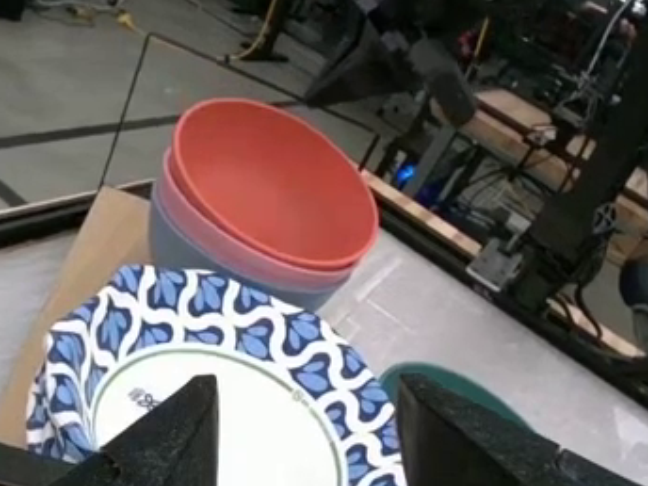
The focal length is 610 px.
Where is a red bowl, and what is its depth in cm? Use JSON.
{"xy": [266, 176], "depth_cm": 46.4}
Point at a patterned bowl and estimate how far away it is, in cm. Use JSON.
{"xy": [174, 324], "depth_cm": 34.9}
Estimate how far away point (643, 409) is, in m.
0.626
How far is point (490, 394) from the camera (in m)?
0.545
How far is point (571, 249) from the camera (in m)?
0.650
